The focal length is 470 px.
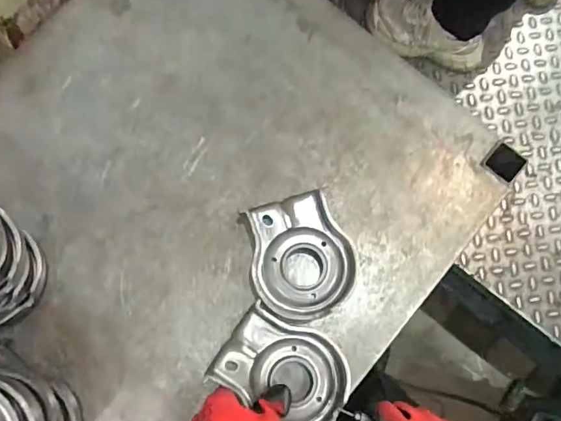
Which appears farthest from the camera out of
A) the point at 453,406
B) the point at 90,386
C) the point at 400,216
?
the point at 453,406

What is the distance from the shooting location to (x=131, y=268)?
0.475 m

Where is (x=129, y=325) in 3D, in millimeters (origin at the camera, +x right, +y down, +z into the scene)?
(-148, 114, 459)

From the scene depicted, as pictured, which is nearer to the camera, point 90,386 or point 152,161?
point 90,386

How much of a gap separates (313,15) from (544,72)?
728 millimetres

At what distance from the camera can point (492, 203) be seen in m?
0.492

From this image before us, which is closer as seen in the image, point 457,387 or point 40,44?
point 40,44

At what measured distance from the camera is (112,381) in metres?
0.441

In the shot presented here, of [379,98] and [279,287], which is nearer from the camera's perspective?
[279,287]

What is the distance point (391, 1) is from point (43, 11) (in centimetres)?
68.9

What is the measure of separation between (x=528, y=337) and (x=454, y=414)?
0.900 feet

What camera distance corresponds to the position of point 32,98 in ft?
1.698

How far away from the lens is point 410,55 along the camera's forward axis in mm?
1012

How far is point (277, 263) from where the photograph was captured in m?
0.466

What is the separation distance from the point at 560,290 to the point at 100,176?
2.876 feet

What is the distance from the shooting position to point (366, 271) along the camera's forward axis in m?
0.477

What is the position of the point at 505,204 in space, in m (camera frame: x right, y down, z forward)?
(0.459, -0.010, 0.944)

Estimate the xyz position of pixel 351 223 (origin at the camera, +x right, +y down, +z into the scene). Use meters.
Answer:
(0.075, 0.015, 0.491)

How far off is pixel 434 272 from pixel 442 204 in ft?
0.240

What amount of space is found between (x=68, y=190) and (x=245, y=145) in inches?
7.37

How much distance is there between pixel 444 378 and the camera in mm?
1173

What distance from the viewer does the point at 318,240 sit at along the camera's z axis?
1.545 feet

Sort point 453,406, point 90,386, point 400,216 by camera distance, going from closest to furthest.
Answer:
point 90,386, point 400,216, point 453,406
